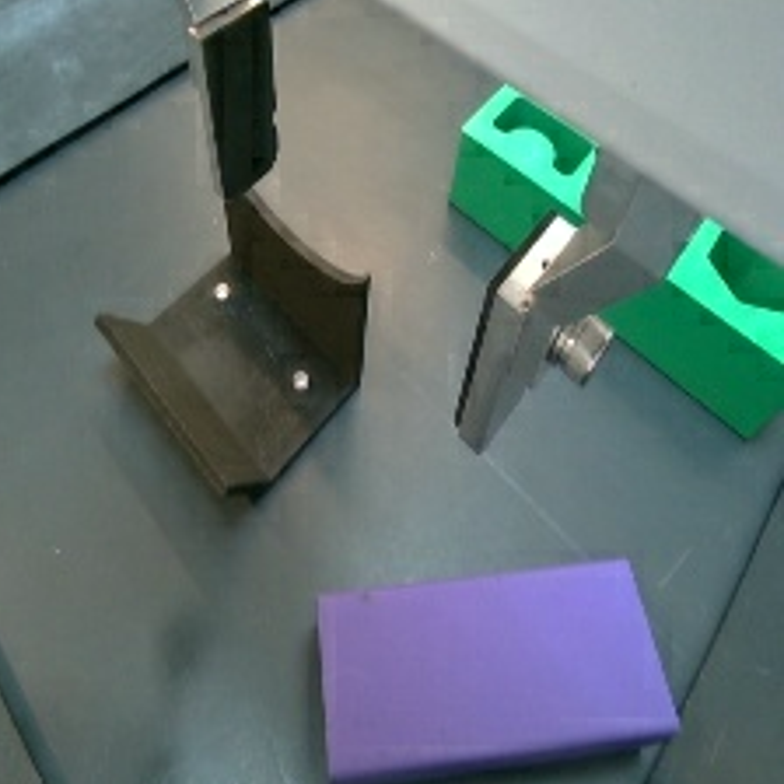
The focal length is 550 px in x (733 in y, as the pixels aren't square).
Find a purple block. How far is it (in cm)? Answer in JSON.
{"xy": [421, 680], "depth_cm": 23.5}
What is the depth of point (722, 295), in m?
0.313
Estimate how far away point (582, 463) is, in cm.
32.2
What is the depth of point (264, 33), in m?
0.143
